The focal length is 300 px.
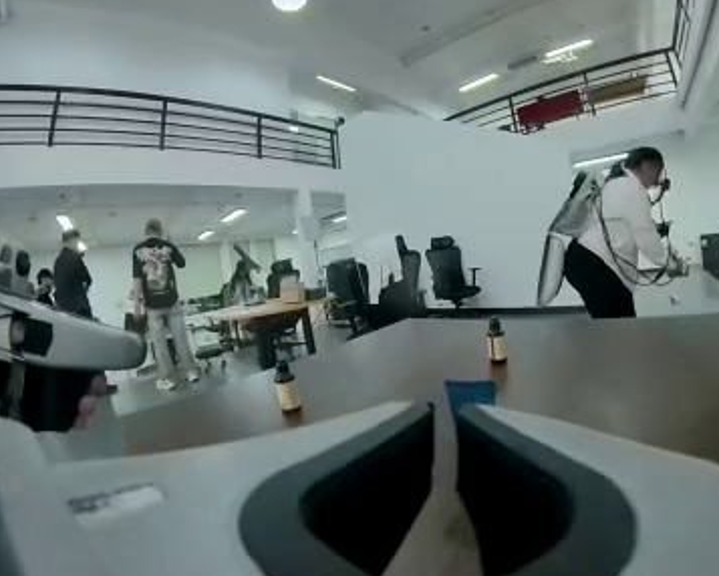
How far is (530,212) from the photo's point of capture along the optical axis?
126.99 inches

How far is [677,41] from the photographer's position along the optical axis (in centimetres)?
194.6

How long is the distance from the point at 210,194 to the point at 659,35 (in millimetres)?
9003

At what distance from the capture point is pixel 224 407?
51.2cm

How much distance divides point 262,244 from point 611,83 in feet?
26.183

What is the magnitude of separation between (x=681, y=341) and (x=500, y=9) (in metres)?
7.410

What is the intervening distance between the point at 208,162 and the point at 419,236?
3.237 meters

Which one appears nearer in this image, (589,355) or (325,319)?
(589,355)

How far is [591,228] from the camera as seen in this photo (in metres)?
1.192

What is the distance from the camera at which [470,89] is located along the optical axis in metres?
7.252

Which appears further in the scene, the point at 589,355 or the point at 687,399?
the point at 589,355

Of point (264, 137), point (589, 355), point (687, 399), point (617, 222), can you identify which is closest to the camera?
point (687, 399)

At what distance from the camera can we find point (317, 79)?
584.3 cm

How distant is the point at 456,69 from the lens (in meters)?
6.640

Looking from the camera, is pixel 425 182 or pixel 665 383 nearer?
pixel 665 383

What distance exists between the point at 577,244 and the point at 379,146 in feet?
13.488

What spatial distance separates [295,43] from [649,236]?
21.747 ft

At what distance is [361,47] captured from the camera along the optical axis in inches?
234.28

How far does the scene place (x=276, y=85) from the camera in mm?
5047

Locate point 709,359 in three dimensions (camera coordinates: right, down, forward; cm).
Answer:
(47.1, 11.9, 24.3)

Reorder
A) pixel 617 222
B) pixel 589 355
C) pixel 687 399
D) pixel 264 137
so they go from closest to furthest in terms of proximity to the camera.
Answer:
pixel 687 399 → pixel 589 355 → pixel 617 222 → pixel 264 137

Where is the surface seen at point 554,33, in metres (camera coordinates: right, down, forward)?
(4.190, -6.036, 4.682)

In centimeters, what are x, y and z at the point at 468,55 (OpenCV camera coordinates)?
(240.5, -585.6, 601.4)
